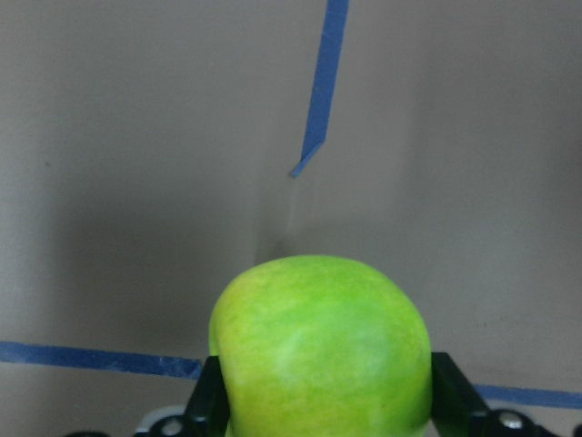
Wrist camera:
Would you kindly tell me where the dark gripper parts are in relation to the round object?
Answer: The dark gripper parts are on either side of the round object.
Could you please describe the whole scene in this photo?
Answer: A rounded, yellow-green fruit that looks like an apple fills the lower middle of the view, with dark gripper parts on both sides of it. Behind it is a plain grey surface marked with strips of blue tape.
wrist camera: gripper needs up or down to point at the apple at (320, 350)?
Answer: Head up to aim at the apple at (320, 350).
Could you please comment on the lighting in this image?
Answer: Rather dim, with soft shadows.
